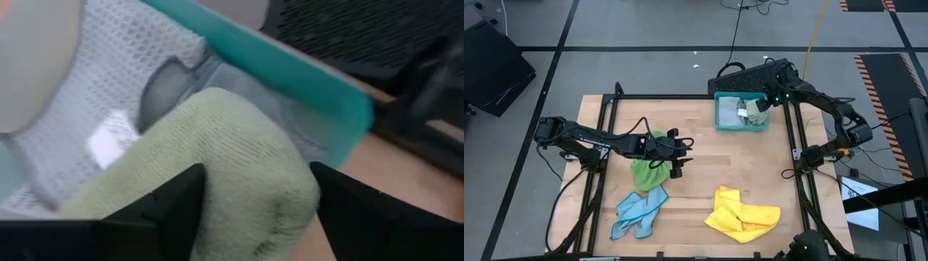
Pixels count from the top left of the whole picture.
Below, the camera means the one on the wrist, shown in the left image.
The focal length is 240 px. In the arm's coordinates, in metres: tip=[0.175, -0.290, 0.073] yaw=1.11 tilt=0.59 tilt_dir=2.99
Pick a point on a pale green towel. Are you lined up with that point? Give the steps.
Pale green towel: at (239, 174)
Spot straight below the gripper: (255, 171)
Offset right in the image ≈ -0.006 m
Offset up in the image ≈ -0.002 m
Image right, in the arm's axes = (cos(yaw), sin(yaw)) = (cos(1.11), sin(1.11)) = (0.445, 0.896)
Image up, in the arm's axes = (-sin(yaw), cos(yaw)) = (-0.896, 0.445)
Move = offset right × image right + offset up × image up = -0.006 × (0.445, 0.896) + (-0.002) × (-0.896, 0.445) = (-0.001, -0.006) m
Goal = tip + move = (0.175, -0.290) + (-0.001, -0.006) = (0.174, -0.296) m
Distance to move = √((-0.001)² + (-0.006)²) = 0.006 m
Lined up (within 0.02 m)? 0.006 < 0.02, so yes
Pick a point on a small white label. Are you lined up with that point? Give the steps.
Small white label: at (112, 138)
Spot straight below the gripper: (255, 171)
Offset right in the image ≈ -0.117 m
Offset up in the image ≈ 0.027 m
Image right, in the arm's axes = (cos(yaw), sin(yaw)) = (cos(1.11), sin(1.11)) = (0.445, 0.896)
Image up, in the arm's axes = (-sin(yaw), cos(yaw)) = (-0.896, 0.445)
Move = offset right × image right + offset up × image up = -0.117 × (0.445, 0.896) + 0.027 × (-0.896, 0.445) = (-0.076, -0.093) m
Goal = tip + move = (0.175, -0.290) + (-0.076, -0.093) = (0.099, -0.383) m
Distance to move = √((-0.076)² + (-0.093)²) = 0.120 m
Lined up (within 0.02 m)? 0.120 ≥ 0.02, so no
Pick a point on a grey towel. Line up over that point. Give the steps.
Grey towel: at (116, 79)
Spot straight below the gripper: (255, 171)
Offset right in the image ≈ -0.121 m
Offset up in the image ≈ 0.076 m
Image right, in the arm's axes = (cos(yaw), sin(yaw)) = (cos(1.11), sin(1.11)) = (0.445, 0.896)
Image up, in the arm's axes = (-sin(yaw), cos(yaw)) = (-0.896, 0.445)
Move = offset right × image right + offset up × image up = -0.121 × (0.445, 0.896) + 0.076 × (-0.896, 0.445) = (-0.122, -0.075) m
Goal = tip + move = (0.175, -0.290) + (-0.122, -0.075) = (0.053, -0.365) m
Distance to move = √((-0.122)² + (-0.075)²) = 0.143 m
Lined up before the move (within 0.02 m)? 0.143 ≥ 0.02, so no
